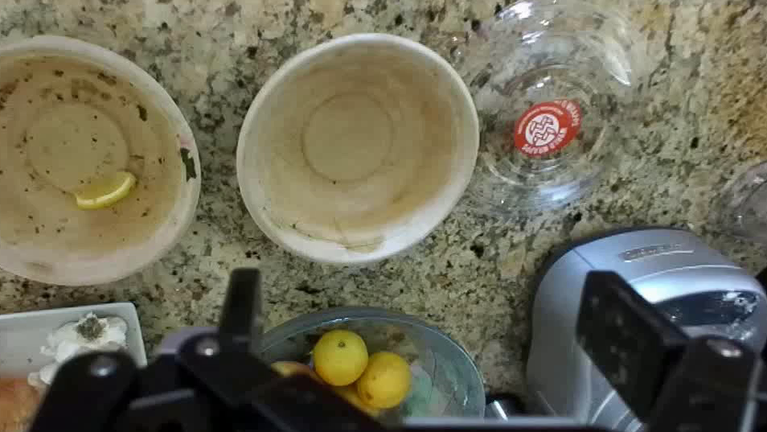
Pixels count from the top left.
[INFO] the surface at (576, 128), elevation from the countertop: 2cm
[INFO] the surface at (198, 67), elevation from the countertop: 0cm
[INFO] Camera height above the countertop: 51cm
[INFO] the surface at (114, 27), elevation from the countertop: 0cm
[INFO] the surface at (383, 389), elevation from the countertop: 8cm
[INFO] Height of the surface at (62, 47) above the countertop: 6cm
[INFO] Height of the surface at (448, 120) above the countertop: 4cm
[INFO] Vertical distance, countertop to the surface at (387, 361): 6cm
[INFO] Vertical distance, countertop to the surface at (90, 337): 3cm
